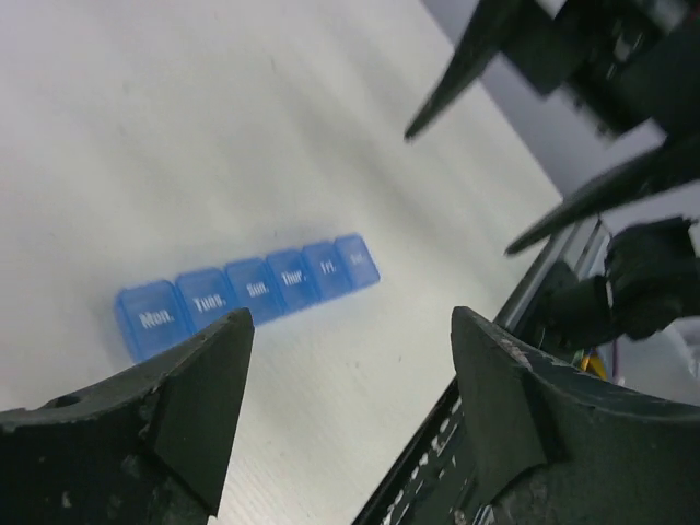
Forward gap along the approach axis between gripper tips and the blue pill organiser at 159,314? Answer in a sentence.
Depth-wise, along the approach, the blue pill organiser at 159,314 lies in front of the fingers by 3.5 cm.
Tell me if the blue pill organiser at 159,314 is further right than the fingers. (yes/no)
no
